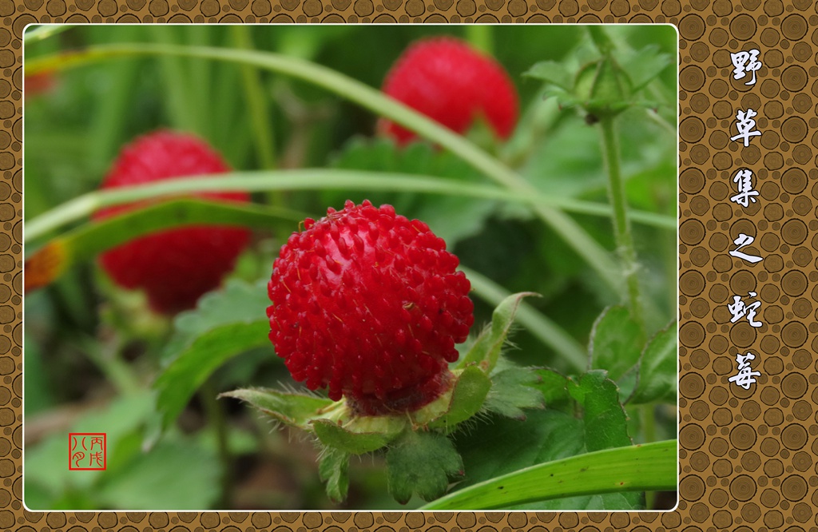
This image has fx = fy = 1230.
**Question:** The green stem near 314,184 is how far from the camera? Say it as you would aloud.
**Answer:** nine centimetres

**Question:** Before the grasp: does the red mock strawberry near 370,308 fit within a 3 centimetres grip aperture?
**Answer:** yes

